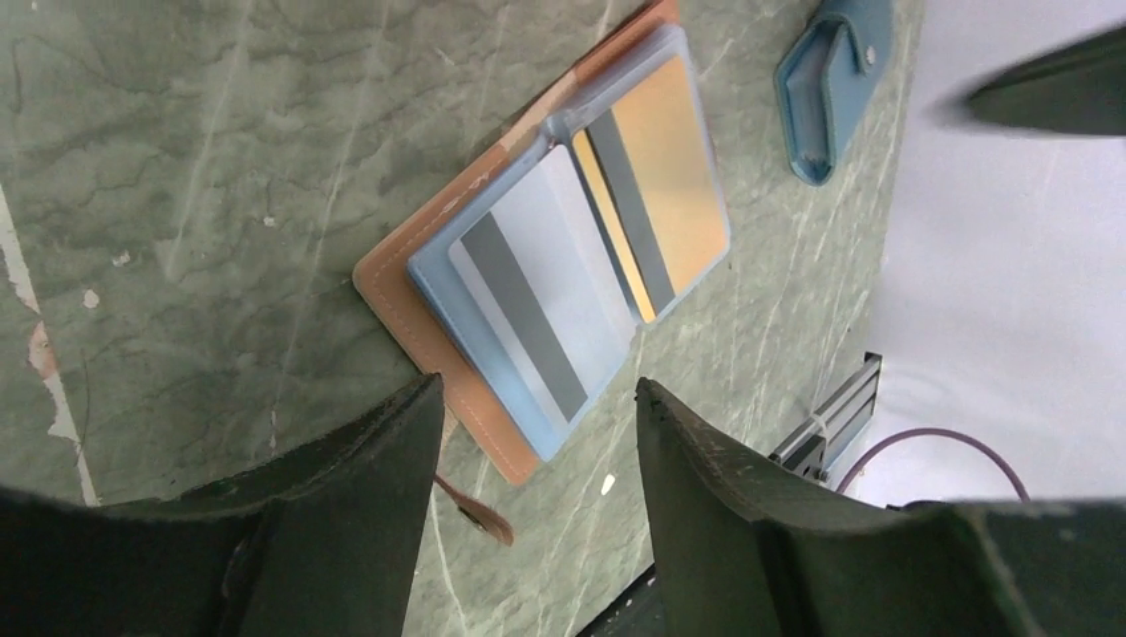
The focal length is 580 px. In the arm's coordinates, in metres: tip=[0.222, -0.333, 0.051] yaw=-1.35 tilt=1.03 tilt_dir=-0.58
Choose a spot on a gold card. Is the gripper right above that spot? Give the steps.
Gold card: pixel (671, 186)
Going straight down, the gripper lands at: (470, 367)
Error right in the image ≈ 0.089 m
Error up in the image ≈ 0.051 m
Image right, in the arm's axes = (cos(yaw), sin(yaw)) = (cos(-1.35), sin(-1.35)) = (0.219, -0.976)
Image up, in the arm's axes = (-sin(yaw), cos(yaw)) = (0.976, 0.219)
Move = error right × image right + error up × image up = 0.089 × (0.219, -0.976) + 0.051 × (0.976, 0.219) = (0.069, -0.076) m
New position = tip + move = (0.222, -0.333) + (0.069, -0.076) = (0.291, -0.409) m
Length of the move = √(0.069² + (-0.076)²) = 0.103 m
Lined up (within 0.02 m)? 0.103 ≥ 0.02, so no
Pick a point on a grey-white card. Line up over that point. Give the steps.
Grey-white card: pixel (546, 285)
Going straight down, the gripper lands at: (470, 367)
Error right in the image ≈ 0.030 m
Error up in the image ≈ 0.020 m
Image right, in the arm's axes = (cos(yaw), sin(yaw)) = (cos(-1.35), sin(-1.35)) = (0.219, -0.976)
Image up, in the arm's axes = (-sin(yaw), cos(yaw)) = (0.976, 0.219)
Move = error right × image right + error up × image up = 0.030 × (0.219, -0.976) + 0.020 × (0.976, 0.219) = (0.026, -0.025) m
New position = tip + move = (0.222, -0.333) + (0.026, -0.025) = (0.248, -0.358) m
Length of the move = √(0.026² + (-0.025)²) = 0.036 m
Lined up to begin with (within 0.02 m)? 0.036 ≥ 0.02, so no
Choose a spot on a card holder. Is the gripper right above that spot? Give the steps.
Card holder: pixel (388, 285)
Going straight down, the gripper lands at: (470, 367)
Error right in the image ≈ -0.018 m
Error up in the image ≈ 0.025 m
Image right, in the arm's axes = (cos(yaw), sin(yaw)) = (cos(-1.35), sin(-1.35)) = (0.219, -0.976)
Image up, in the arm's axes = (-sin(yaw), cos(yaw)) = (0.976, 0.219)
Move = error right × image right + error up × image up = -0.018 × (0.219, -0.976) + 0.025 × (0.976, 0.219) = (0.020, 0.023) m
New position = tip + move = (0.222, -0.333) + (0.020, 0.023) = (0.242, -0.310) m
Length of the move = √(0.020² + 0.023²) = 0.030 m
Lined up (within 0.02 m)? 0.030 ≥ 0.02, so no
